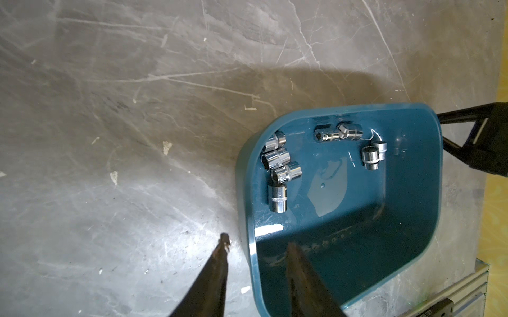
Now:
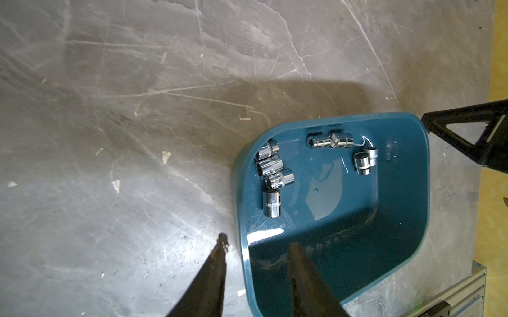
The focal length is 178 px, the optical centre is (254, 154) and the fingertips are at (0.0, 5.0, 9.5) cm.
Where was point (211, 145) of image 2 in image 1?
[214, 136]
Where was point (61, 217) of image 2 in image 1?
[55, 210]
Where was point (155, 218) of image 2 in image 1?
[155, 212]
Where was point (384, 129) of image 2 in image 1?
[394, 122]
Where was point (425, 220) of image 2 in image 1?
[435, 217]
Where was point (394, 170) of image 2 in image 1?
[402, 165]
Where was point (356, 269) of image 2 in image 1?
[364, 266]
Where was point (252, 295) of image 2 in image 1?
[259, 293]
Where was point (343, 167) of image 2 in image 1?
[349, 162]
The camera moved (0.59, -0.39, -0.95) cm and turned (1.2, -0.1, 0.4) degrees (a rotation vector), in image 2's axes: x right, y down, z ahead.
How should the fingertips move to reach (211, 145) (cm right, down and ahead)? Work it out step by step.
Same point in image 1: (214, 136)
Lens distortion: small
Without the rotation = (214, 136) rotated by (-1.2, 0.1, -0.4) degrees = (214, 140)
Parallax in y = 140 - 145 = -5 px, too small to triangulate
Depth ≈ 17.6 cm
Right of the camera = (x - centre x) × depth / focal length = (211 - 254) × 17.6 / 178 = -4.3 cm
Down from the camera = (y - centre y) × depth / focal length = (145 - 154) × 17.6 / 178 = -0.9 cm
From the fingertips = (right, down, depth) - fingertips = (-4.3, -0.9, 17.6) - (0.0, 5.0, 9.5) = (-4.3, -5.9, 8.1) cm
If I closed now, would that point be between the fingertips? no
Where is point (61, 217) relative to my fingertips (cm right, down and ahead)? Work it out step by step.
Same point in image 1: (55, 210)
Lens distortion: small
Without the rotation = (55, 210) rotated by (-1.2, 0.1, -0.4) degrees = (55, 215)
Parallax in x = 55 - 61 = -6 px, too small to triangulate
Depth ≈ 13.5 cm
Right of the camera ≈ -14.8 cm
Down from the camera ≈ 4.6 cm
From the fingertips = (right, down, depth) - fingertips = (-14.8, 4.6, 13.5) - (0.0, 5.0, 9.5) = (-14.8, -0.4, 4.0) cm
If I closed now, would that point be between the fingertips? no
